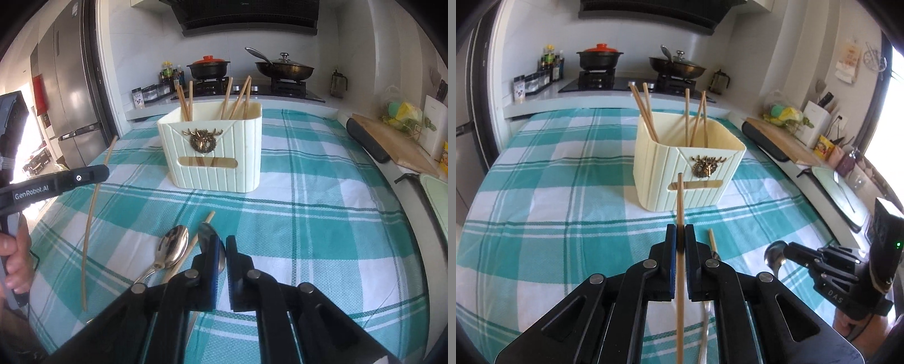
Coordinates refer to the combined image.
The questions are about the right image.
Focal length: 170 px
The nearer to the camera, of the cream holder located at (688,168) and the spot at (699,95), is the cream holder located at (688,168).
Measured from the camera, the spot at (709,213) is 12.0 in away.
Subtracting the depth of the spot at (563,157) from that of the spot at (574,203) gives -2.9 in.
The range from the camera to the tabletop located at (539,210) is 8.5 in.
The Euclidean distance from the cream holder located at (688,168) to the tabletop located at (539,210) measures 9.9 in.
